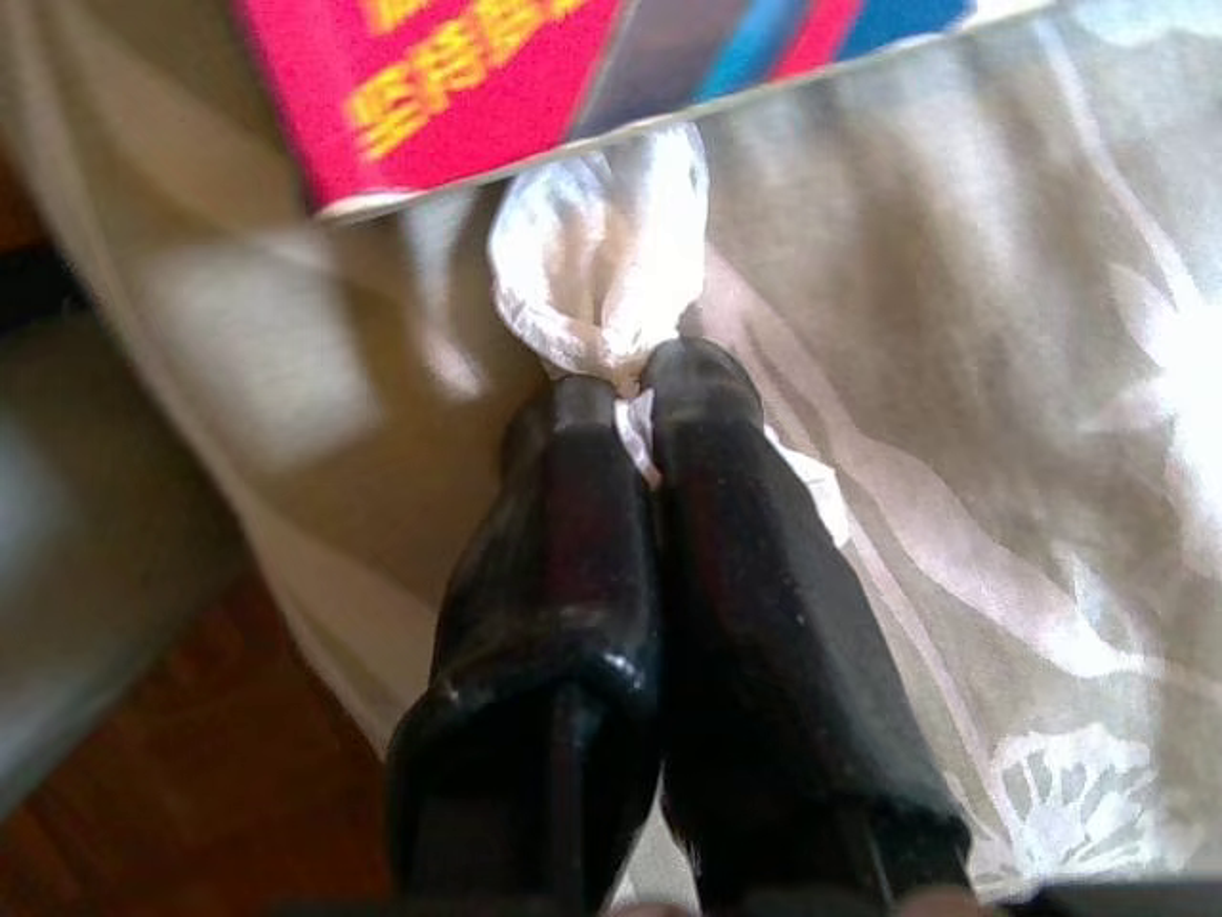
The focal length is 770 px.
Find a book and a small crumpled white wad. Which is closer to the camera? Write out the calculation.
Book: at (556, 79), depth ≈ 6.5 cm
Small crumpled white wad: at (596, 251), depth ≈ 9.2 cm
Comparison: 6.5 < 9.2
Closer to the camera: book
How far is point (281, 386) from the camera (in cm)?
8.7
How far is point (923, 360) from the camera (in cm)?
10.2
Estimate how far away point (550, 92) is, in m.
0.065
